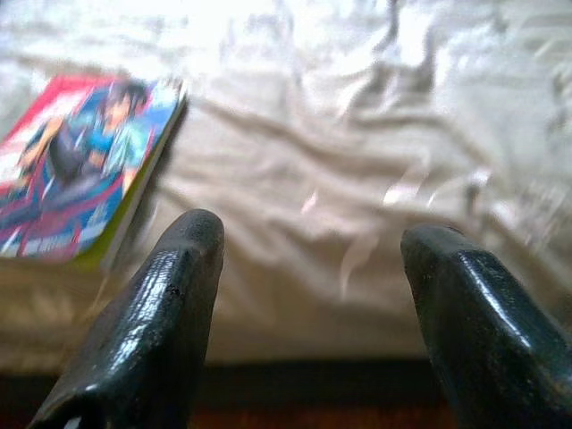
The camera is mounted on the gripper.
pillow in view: 0
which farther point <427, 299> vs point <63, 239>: Point <63, 239>
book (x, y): <76, 165>
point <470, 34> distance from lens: 444 mm
